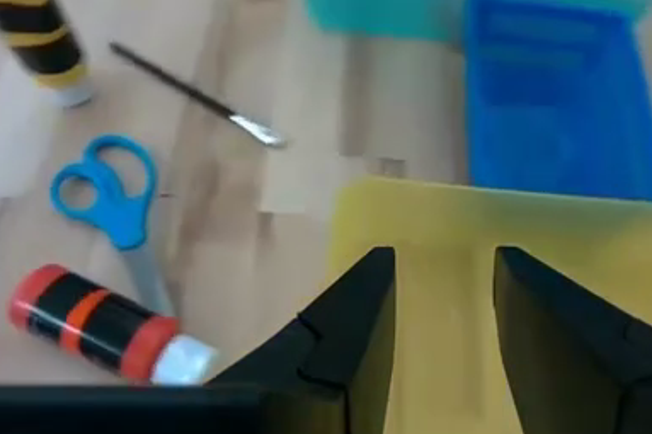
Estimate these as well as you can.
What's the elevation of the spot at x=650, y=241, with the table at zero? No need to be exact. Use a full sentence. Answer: The spot at x=650, y=241 is 3cm above the table.
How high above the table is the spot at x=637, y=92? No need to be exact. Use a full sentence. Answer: Measured up from the table, the spot at x=637, y=92 is at 5cm.
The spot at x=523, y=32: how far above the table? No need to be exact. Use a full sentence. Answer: Relative to the table, the height of the spot at x=523, y=32 is 3cm.
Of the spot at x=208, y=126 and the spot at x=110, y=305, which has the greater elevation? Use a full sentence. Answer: The one that's higher is the spot at x=110, y=305.
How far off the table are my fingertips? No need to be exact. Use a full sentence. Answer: The tool tip's height over the table is 21cm.
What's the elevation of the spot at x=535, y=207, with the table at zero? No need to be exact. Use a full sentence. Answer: Relative to the table, the height of the spot at x=535, y=207 is 5cm.
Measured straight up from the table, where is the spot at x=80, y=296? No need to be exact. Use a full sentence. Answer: The spot at x=80, y=296 is 3cm above the table.
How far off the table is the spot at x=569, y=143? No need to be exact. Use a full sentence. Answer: Relative to the table, the height of the spot at x=569, y=143 is 0cm.
